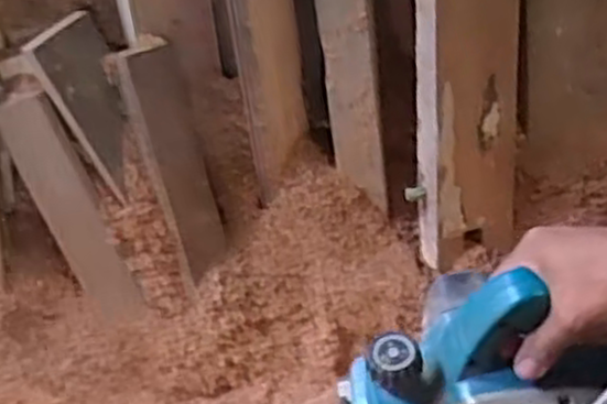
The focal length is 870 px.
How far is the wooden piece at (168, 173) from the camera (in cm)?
129.7
